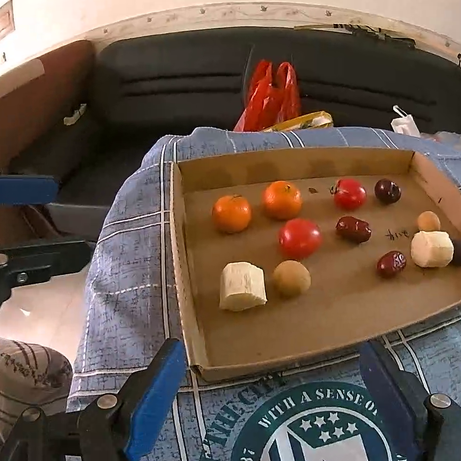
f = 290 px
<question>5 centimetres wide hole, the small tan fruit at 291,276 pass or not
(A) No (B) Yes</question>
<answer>B</answer>
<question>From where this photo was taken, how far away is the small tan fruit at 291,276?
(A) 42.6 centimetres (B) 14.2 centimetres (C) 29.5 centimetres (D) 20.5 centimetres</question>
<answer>D</answer>
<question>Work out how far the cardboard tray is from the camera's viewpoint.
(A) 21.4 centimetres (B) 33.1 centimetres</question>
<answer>A</answer>
